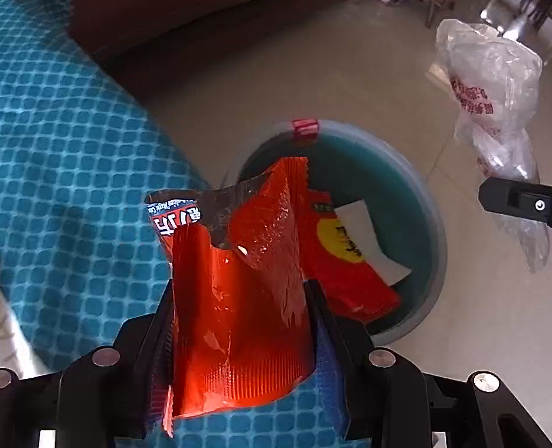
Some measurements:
Question: How far is the red packet @ (x=339, y=265) from where the picture was taken (cm)? Round it.
Answer: Roughly 38 centimetres.

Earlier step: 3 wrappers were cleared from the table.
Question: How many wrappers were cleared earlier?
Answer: 3 wrappers

Question: The orange snack wrapper @ (x=238, y=290) vs point (x=418, y=314): is the first one farther from the camera? (Y/N)
Answer: N

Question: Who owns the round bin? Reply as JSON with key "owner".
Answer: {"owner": "cannot tell from the photo"}

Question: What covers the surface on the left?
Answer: A blue checked cloth covers it.

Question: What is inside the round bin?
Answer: A red and yellow wrapper and a white piece are inside the bin.

